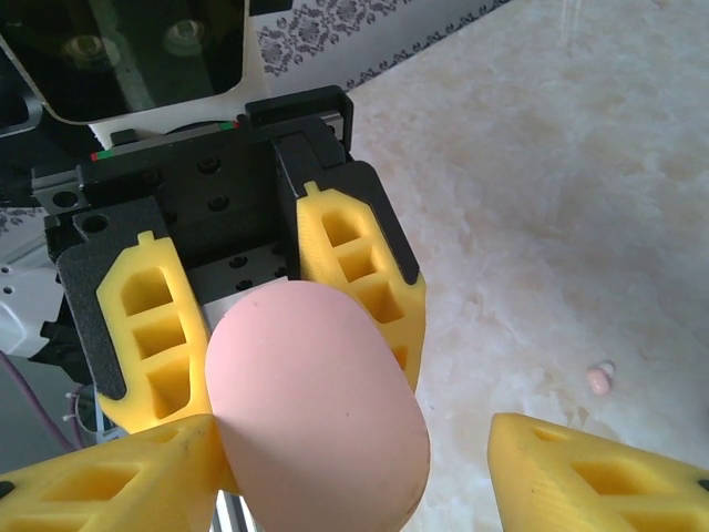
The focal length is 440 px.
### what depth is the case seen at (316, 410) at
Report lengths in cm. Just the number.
8.6

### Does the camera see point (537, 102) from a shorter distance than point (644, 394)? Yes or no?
No.

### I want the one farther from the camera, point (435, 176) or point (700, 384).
point (435, 176)

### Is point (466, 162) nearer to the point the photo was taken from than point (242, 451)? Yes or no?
No.

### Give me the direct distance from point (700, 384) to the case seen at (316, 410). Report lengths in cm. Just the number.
37.5

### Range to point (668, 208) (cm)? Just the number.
40.6

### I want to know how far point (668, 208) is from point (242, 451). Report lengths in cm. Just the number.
46.2

